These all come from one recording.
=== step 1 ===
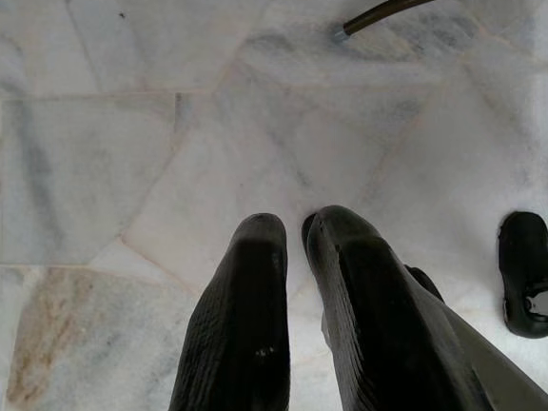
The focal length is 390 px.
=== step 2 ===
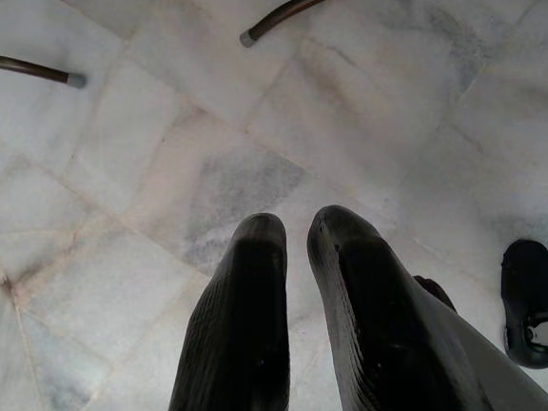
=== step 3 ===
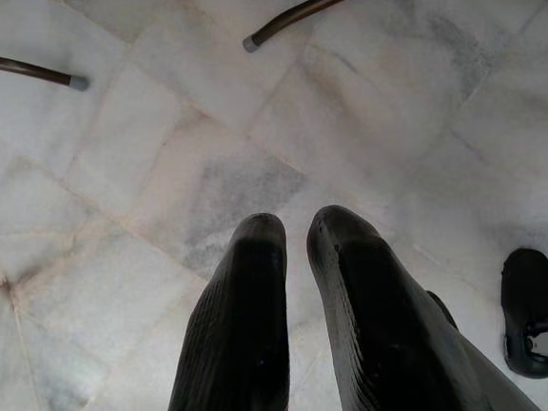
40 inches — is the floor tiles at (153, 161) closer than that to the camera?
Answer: yes
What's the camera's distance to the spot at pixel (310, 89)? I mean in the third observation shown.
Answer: around 27.0 inches
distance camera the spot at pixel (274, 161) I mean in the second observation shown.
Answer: around 27.0 inches
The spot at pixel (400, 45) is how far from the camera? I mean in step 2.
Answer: around 26.4 inches
